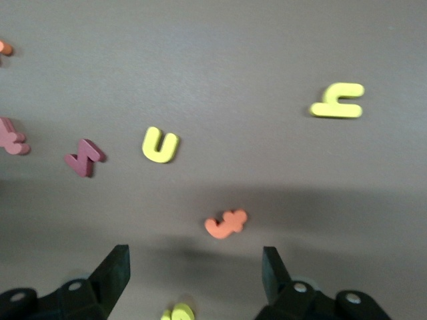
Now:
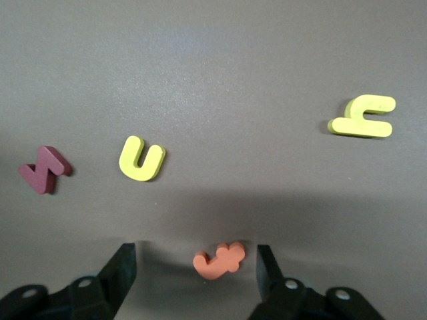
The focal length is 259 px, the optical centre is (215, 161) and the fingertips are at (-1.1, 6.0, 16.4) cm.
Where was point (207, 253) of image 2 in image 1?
[216, 218]
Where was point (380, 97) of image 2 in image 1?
[350, 84]
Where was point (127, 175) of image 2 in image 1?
[149, 159]
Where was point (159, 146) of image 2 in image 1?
[173, 134]
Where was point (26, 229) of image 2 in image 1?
[72, 206]
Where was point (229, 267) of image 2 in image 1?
[235, 228]
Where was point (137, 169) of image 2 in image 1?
[157, 153]
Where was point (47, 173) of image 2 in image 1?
[86, 161]
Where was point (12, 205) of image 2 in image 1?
[60, 187]
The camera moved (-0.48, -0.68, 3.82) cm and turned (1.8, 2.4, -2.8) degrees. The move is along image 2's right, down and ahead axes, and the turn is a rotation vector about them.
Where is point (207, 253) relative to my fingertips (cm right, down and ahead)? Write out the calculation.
Match in image 1: (216, 218)
Lens distortion: small
With the camera's turn undone = (216, 218) rotated by (-1.8, -2.4, 2.8) degrees = (202, 226)
Disparity in y = 226 - 253 = -27 px
Pixels from centre = 226 - 161 = 65 px
Depth = (focal length * move down - pixels from centre * move ahead) / disparity = (259 * (-0.68) - 65 * 3.82) / (-27) = (-176.12 - 248.3) / (-27) = -424.42 / (-27) = 15.7 cm
Right of the camera = (x - centre x) * depth / focal length = (207 - 215) * 15.7 / 259 = -0.5 cm
Down from the camera = (y - centre y) * depth / focal length = (253 - 161) * 15.7 / 259 = 5.6 cm
Offset = (right, down, depth) - fingertips = (-0.5, 5.6, 15.7) - (-1.1, 6.0, 16.4) = (0.6, -0.4, -0.7) cm
Between the fingers? yes
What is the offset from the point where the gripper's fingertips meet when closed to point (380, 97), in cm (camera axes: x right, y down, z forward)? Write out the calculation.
Match in image 1: (350, 84)
Lens distortion: small
With the camera's turn undone = (350, 84) rotated by (-1.8, -2.4, 2.8) degrees = (339, 100)
Disparity in x = 339 - 380 = -41 px
Pixels from centre = 339 - 215 = 124 px
Depth = (focal length * move right - pixels from centre * move ahead) / disparity = (259 * (-0.48) - 124 * 3.82) / (-41) = (-124.32 - 473.68) / (-41) = -598 / (-41) = 14.6 cm
Right of the camera = (x - centre x) * depth / focal length = (380 - 215) * 14.6 / 259 = 9.3 cm
Down from the camera = (y - centre y) * depth / focal length = (97 - 161) * 14.6 / 259 = -3.6 cm
Offset = (right, down, depth) - fingertips = (9.3, -3.6, 14.6) - (-1.1, 6.0, 16.4) = (10.4, -9.6, -1.8) cm
Between the fingers? no
